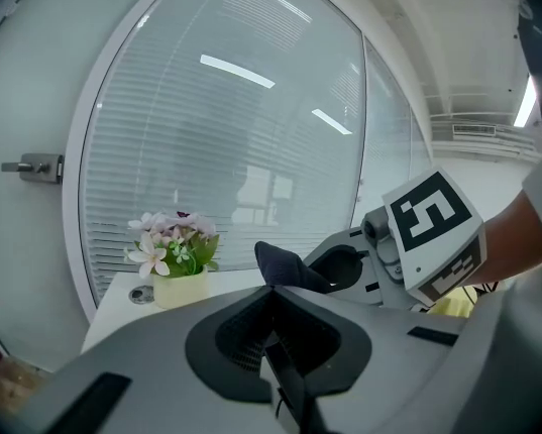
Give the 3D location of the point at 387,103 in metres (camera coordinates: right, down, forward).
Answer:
(0.840, -0.809, 0.774)

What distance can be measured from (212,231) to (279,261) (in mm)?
217

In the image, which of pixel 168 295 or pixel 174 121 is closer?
pixel 168 295

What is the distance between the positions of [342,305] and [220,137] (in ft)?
1.446

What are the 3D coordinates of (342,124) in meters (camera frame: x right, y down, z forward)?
(0.327, -0.418, 0.588)

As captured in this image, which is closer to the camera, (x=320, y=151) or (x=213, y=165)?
(x=213, y=165)

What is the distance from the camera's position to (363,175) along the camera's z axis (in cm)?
71.8

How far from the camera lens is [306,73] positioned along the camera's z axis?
44.4cm

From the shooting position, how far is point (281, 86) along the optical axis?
1.363 feet

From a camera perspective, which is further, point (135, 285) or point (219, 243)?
point (219, 243)

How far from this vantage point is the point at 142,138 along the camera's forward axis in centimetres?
27.9

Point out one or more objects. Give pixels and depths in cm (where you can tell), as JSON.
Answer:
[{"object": "cloth", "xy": [287, 265], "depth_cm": 14.9}, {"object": "door handle", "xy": [34, 167]}]

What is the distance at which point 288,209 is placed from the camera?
540mm

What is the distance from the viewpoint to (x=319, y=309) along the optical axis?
7.2 centimetres

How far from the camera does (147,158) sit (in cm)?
29.9

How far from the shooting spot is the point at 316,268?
0.177 meters

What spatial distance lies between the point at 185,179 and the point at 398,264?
438mm

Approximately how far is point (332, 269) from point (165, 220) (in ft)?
0.981
